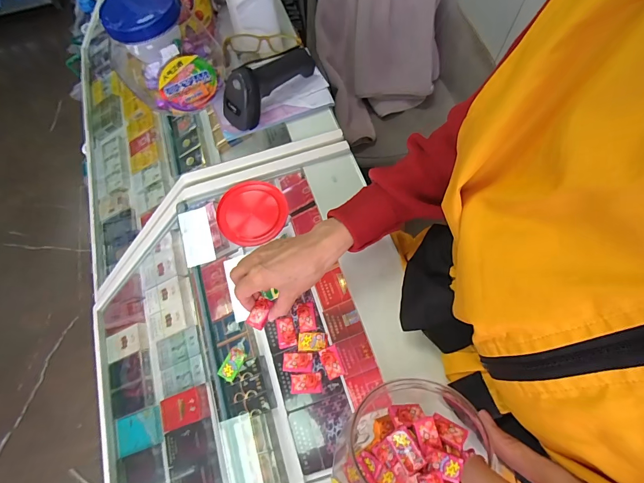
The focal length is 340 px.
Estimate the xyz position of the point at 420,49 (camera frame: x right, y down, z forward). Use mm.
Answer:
(302, -590, 1025)

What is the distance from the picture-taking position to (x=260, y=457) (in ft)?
1.76

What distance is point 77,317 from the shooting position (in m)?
1.25

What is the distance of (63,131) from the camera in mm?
1668

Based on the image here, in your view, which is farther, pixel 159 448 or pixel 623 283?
pixel 159 448

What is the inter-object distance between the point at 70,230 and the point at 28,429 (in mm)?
738

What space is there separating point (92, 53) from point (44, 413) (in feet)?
3.88

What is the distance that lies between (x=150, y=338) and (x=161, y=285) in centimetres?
10.7

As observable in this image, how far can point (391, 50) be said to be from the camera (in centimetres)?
102.9

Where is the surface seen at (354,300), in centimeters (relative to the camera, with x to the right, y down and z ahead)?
(4.4, 7.8, 44.4)

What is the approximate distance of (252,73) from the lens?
20.04 inches

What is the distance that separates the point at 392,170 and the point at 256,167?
235 millimetres

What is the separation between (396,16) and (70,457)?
1.72 metres

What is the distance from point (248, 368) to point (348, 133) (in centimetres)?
74.2

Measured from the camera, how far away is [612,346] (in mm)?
161

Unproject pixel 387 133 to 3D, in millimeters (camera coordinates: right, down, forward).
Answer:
(206, -339, 1050)

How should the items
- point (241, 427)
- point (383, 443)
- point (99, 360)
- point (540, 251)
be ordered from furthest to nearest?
1. point (99, 360)
2. point (241, 427)
3. point (383, 443)
4. point (540, 251)

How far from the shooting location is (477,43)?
1008 millimetres

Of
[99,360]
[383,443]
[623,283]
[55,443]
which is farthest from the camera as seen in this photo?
[55,443]

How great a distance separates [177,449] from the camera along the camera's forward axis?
0.58m

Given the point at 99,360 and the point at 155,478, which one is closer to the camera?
the point at 155,478

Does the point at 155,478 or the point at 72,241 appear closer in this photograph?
the point at 155,478

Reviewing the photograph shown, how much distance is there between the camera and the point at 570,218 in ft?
0.56
